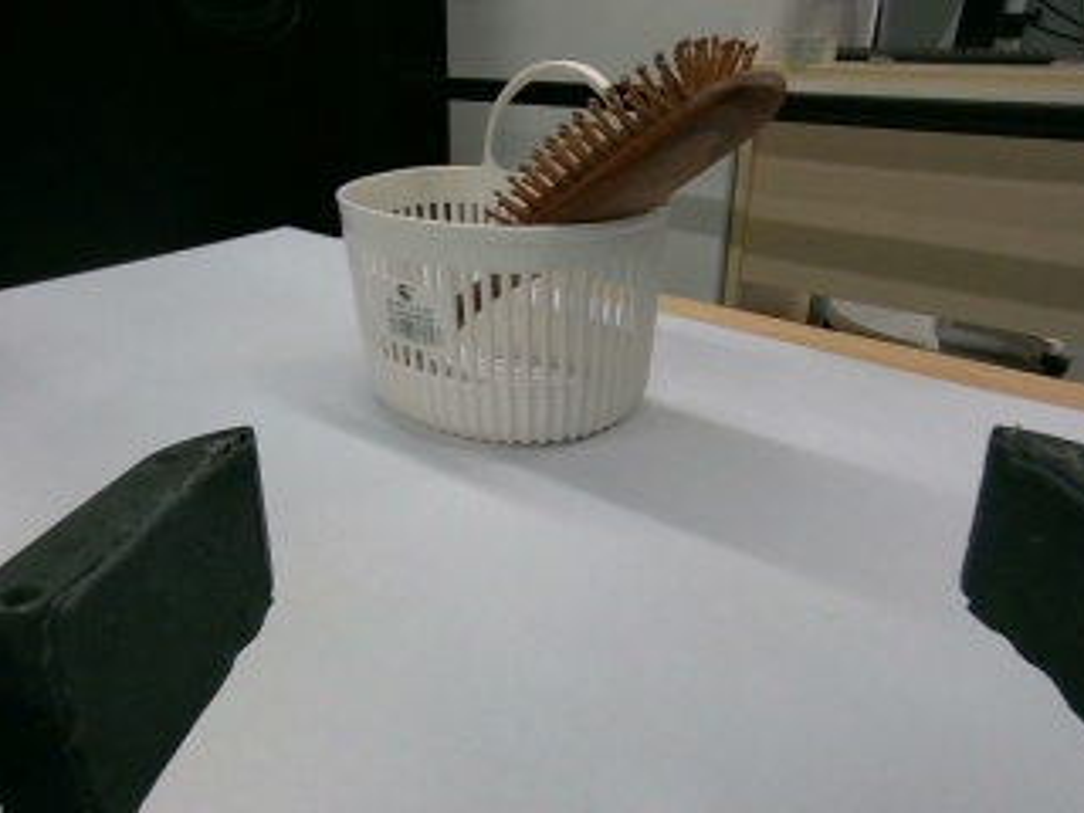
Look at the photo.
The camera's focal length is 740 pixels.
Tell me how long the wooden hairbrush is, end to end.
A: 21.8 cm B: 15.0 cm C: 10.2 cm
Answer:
C
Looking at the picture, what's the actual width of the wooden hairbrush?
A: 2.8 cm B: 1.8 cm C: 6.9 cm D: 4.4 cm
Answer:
D
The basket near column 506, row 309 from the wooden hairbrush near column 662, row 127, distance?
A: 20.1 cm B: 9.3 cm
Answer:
B
